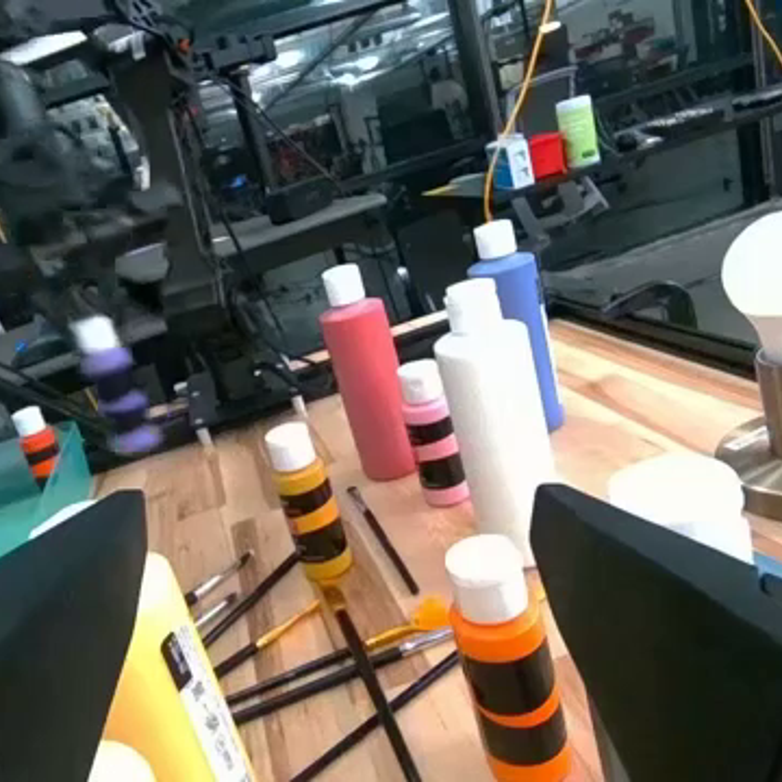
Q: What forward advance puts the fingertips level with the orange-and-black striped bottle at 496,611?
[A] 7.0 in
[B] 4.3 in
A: [B] 4.3 in
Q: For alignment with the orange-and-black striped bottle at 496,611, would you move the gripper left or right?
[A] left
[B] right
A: [B] right
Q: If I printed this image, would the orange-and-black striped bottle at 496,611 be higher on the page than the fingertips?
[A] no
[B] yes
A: [A] no
